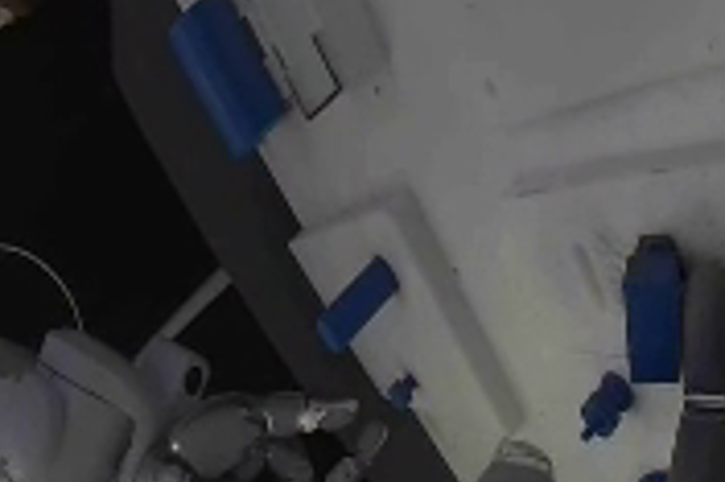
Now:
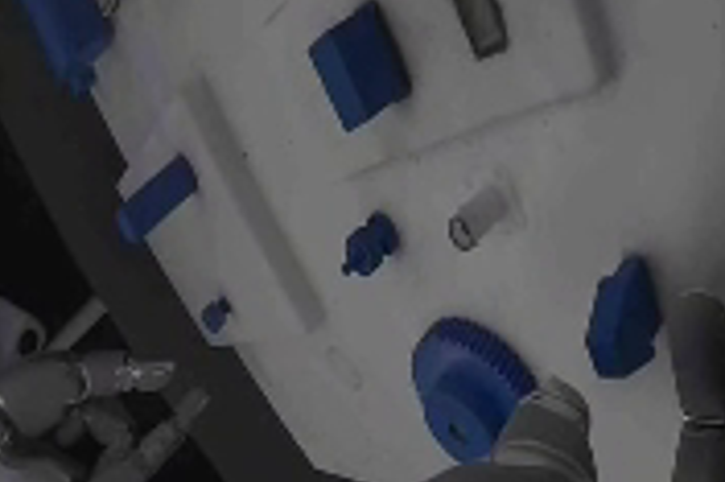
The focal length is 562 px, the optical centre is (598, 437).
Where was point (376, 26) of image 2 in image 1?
[674, 273]
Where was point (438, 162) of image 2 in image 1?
hidden
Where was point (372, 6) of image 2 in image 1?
[668, 244]
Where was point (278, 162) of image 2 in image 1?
[497, 293]
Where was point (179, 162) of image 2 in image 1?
[378, 265]
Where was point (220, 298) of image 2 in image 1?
[407, 376]
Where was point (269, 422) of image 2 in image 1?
[429, 457]
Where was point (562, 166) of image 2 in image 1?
out of view
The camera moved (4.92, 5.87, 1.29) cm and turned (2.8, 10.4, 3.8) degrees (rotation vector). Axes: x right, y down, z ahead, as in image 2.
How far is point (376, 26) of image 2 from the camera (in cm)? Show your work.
Same point in image 1: (674, 273)
Lens distortion: too large to triangulate
Estimated depth ≈ 12.5 cm
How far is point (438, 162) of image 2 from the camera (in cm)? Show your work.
Same point in image 1: hidden, so can't triangulate
Estimated depth ≈ 16.2 cm
